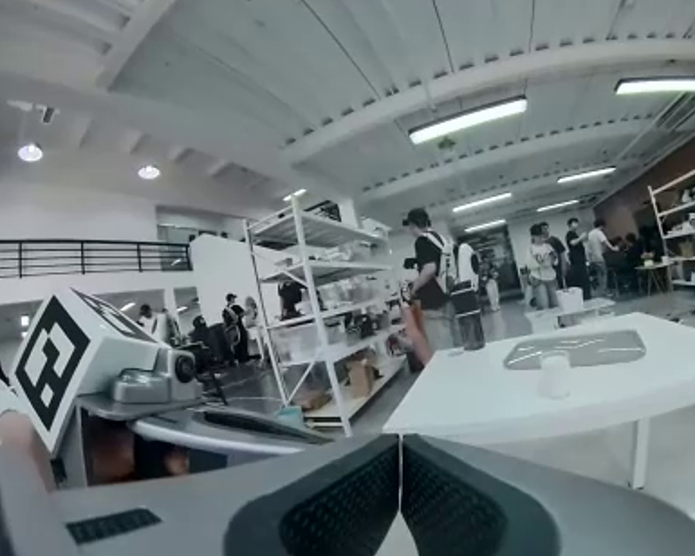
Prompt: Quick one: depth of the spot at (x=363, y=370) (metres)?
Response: Roughly 2.39 meters.

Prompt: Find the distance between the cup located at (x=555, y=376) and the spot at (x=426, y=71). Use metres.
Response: Roughly 2.75 meters.

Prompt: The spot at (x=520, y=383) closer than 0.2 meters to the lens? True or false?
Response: False.

